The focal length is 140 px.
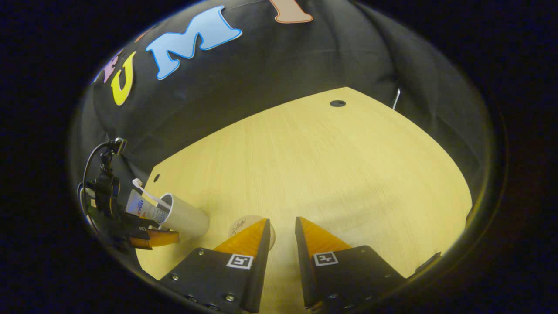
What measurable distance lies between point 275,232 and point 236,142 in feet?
1.117

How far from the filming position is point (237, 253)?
76 mm

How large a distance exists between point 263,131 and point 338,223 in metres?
0.354

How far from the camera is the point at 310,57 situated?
376 millimetres

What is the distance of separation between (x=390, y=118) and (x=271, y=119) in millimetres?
385

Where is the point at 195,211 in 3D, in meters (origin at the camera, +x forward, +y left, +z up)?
(0.225, 0.168, -0.115)

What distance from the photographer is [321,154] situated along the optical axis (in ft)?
0.919

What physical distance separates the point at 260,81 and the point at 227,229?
0.524 m

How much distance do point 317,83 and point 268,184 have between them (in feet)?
1.595

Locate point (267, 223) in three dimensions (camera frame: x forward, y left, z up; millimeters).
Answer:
(134, 14, -76)

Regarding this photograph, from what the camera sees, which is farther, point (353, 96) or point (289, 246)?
point (353, 96)

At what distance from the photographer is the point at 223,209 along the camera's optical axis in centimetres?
25.9

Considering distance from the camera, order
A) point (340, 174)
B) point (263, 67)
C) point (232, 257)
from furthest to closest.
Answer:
point (263, 67) > point (340, 174) > point (232, 257)

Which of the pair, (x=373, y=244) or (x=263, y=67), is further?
(x=263, y=67)

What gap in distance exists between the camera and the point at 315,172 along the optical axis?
25.5 cm

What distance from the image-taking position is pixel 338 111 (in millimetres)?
374

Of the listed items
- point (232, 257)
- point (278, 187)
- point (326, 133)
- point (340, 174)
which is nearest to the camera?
point (232, 257)

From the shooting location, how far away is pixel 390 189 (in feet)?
0.561

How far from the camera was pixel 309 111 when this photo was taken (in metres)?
0.424

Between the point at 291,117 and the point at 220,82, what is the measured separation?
30.4 cm

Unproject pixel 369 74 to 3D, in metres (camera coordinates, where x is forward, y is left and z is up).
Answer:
(0.391, -0.380, 0.415)

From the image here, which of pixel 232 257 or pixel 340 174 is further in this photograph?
pixel 340 174

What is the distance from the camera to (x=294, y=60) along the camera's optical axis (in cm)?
38.5
